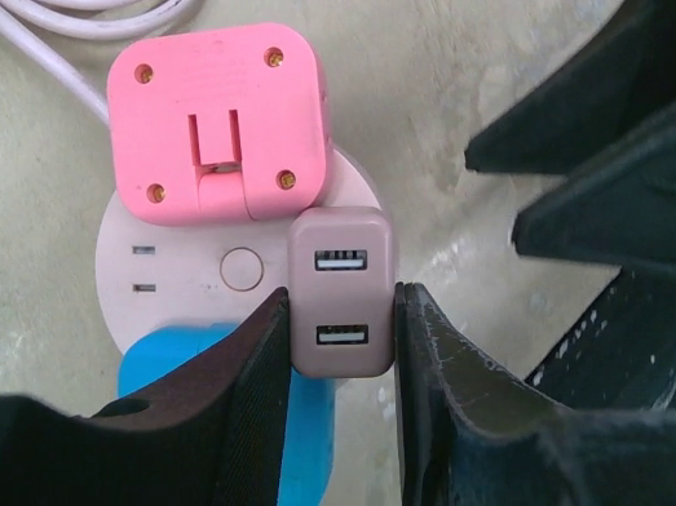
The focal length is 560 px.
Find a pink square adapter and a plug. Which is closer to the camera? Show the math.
Pink square adapter: pixel (216, 92), depth ≈ 16.1 cm
Plug: pixel (341, 251), depth ≈ 13.2 cm
Compare the depths: 13.2 < 16.1
Answer: plug
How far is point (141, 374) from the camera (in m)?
0.161
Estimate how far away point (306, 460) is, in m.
0.162
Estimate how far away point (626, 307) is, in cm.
30.1
